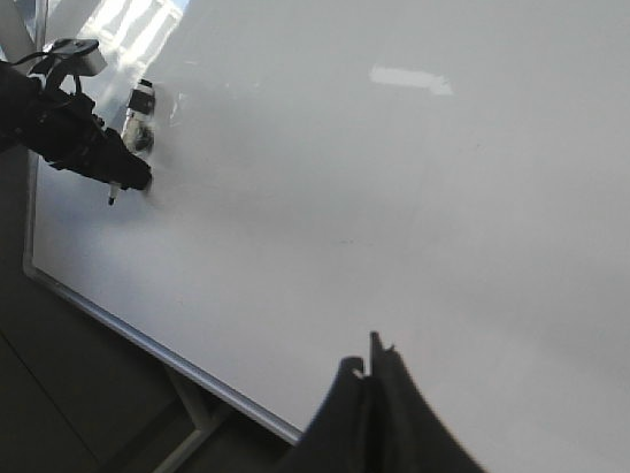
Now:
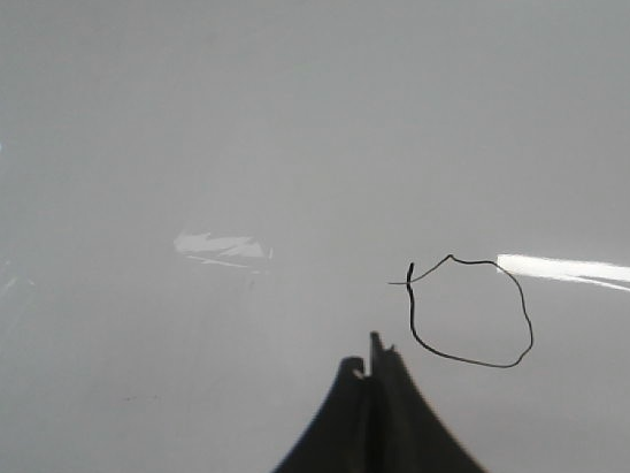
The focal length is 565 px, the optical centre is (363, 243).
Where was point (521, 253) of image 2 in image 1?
out of view
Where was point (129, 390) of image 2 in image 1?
[346, 235]
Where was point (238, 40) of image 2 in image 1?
out of view
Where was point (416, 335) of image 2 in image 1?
out of view
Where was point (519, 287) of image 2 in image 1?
out of view
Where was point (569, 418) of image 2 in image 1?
out of view
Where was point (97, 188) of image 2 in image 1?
[324, 26]
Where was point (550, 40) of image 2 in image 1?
out of view
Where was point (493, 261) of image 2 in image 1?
out of view
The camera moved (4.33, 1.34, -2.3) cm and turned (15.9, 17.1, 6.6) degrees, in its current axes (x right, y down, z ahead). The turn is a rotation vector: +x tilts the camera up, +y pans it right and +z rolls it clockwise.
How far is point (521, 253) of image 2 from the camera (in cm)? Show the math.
Match in image 1: out of view, so can't triangulate
Estimated depth ≈ 39.3 cm
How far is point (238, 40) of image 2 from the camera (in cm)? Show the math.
Match in image 1: out of view, so can't triangulate
Estimated depth ≈ 48.4 cm
